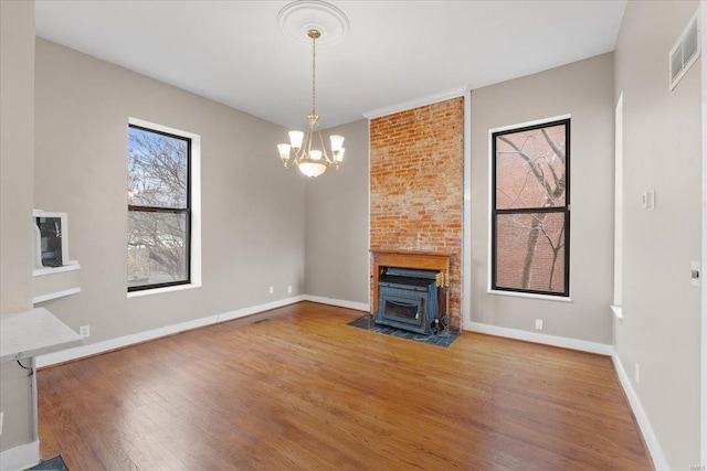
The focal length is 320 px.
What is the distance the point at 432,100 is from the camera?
4375mm

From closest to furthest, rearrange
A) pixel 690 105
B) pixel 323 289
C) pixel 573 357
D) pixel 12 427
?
pixel 690 105 → pixel 12 427 → pixel 573 357 → pixel 323 289

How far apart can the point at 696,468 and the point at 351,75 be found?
4071 mm

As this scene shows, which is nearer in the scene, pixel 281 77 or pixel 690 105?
pixel 690 105

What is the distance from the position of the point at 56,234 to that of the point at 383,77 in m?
3.84

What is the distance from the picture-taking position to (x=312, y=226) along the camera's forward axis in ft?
19.5

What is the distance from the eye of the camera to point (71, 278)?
286 centimetres

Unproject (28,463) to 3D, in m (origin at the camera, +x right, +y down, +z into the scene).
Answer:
(-1.81, 1.27, 1.76)

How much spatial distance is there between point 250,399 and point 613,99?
14.8 feet

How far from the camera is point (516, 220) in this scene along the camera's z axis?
12.9 feet

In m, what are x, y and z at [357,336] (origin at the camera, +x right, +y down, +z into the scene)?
(0.05, 1.29, 3.99)

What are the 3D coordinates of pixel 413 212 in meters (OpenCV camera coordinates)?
(0.88, -0.34, 4.62)

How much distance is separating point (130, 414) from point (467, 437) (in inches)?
92.8

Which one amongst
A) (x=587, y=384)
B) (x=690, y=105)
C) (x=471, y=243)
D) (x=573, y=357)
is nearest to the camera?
(x=690, y=105)

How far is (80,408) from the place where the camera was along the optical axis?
2.35m

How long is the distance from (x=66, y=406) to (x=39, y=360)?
3.42 ft

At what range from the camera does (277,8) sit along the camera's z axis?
2652 millimetres

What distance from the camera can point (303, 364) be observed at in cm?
317

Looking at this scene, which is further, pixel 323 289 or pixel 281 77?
pixel 323 289

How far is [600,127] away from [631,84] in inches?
39.5

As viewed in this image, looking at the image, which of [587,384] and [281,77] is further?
[281,77]

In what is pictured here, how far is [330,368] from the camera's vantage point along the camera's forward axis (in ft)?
10.0

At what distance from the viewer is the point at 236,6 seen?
8.62 ft
